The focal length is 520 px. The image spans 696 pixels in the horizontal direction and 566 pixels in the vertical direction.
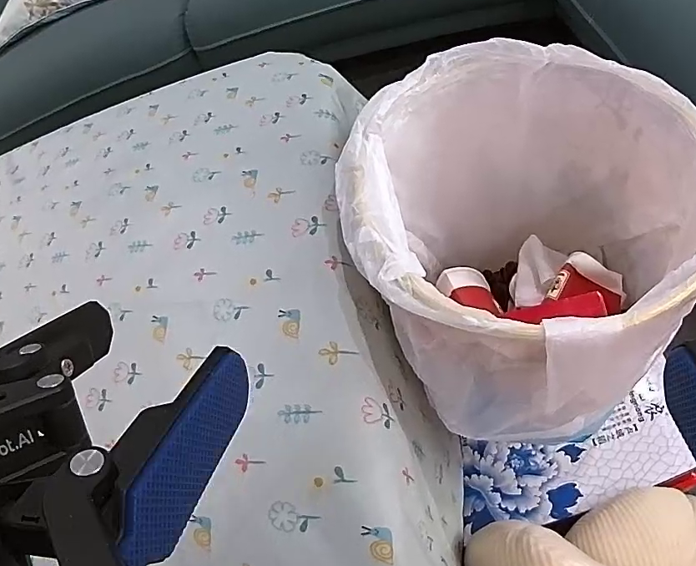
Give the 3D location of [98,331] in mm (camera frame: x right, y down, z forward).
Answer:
(-83, 18, 158)

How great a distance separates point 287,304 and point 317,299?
19 mm

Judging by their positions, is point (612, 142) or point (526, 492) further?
point (526, 492)

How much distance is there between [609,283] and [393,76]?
872 mm

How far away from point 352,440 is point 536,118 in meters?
0.291

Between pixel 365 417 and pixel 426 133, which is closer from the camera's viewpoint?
pixel 365 417

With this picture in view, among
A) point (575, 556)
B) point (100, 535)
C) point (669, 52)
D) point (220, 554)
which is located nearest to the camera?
point (100, 535)

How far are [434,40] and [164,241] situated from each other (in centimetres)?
98.4

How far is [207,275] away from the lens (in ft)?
1.129

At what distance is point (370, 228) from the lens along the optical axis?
288 mm

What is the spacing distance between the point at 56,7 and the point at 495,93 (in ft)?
3.351

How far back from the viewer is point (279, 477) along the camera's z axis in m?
0.256

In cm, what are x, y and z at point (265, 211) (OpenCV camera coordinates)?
(-5.9, -4.9, 36.2)

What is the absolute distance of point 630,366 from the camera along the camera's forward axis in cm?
25.4

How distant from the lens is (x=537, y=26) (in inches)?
37.69

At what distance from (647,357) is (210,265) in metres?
0.281

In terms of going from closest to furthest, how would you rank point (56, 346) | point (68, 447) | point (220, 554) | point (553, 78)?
point (68, 447)
point (56, 346)
point (220, 554)
point (553, 78)

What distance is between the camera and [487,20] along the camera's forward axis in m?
0.878

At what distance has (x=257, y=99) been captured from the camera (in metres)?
0.449

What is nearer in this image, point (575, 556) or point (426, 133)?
point (575, 556)

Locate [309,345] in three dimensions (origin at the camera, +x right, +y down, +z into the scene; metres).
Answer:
(-0.022, 0.035, 0.293)

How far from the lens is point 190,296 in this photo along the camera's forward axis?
1.110 ft

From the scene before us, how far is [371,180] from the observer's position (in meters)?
0.314
